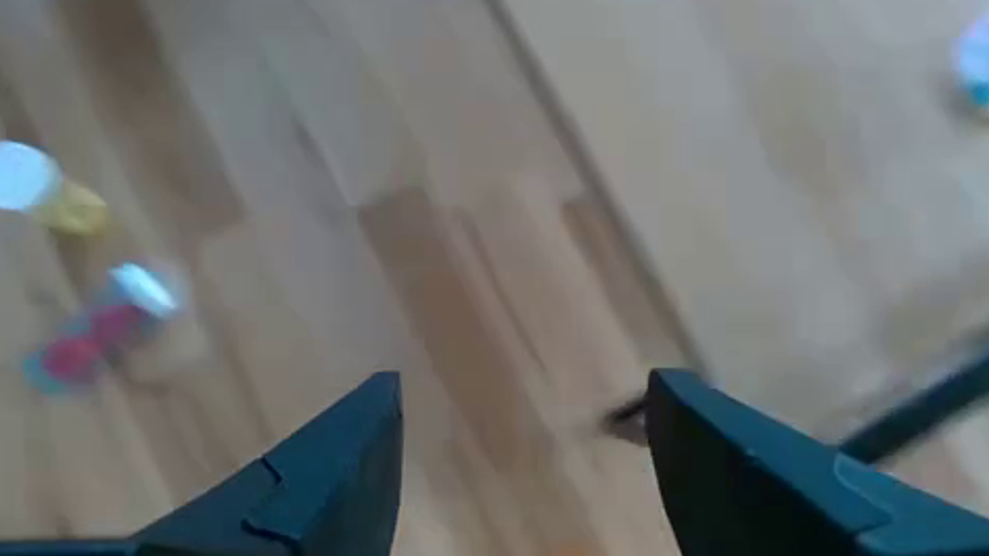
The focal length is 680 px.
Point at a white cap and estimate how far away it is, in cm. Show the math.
Pixel: (13, 174)
Endpoints: (5, 208), (21, 145)
Size in pixels = √((21 - 5)² + (208 - 145)²) = 65 px
Actual size ≈ 2.5 cm
Depth = focal length × actual size / size in pixels = 680 × 2.5 / 65 = 26.2 cm
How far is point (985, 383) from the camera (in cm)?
19.2
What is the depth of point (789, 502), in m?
0.068
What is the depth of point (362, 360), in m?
0.322
